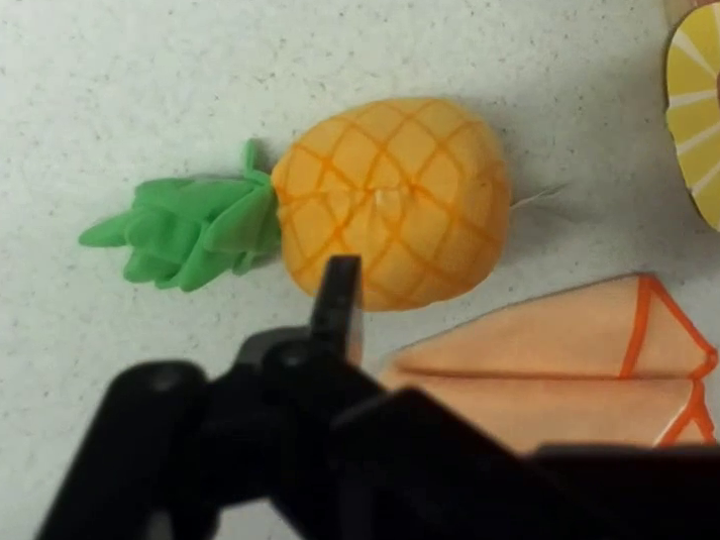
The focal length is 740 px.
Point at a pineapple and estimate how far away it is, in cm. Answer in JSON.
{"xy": [385, 189], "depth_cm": 26.5}
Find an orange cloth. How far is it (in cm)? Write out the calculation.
Location: (574, 370)
Edge pixels: (383, 372), (716, 357)
Size in pixels = √((716 - 383)² + (372 - 357)²) = 333 px
Physical size ≈ 17.8 cm
Depth = focal length · physical size / size in pixels = 740 · 17.8 / 333 = 39.6 cm
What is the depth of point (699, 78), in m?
0.237
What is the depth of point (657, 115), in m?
0.357
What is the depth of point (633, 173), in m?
0.363
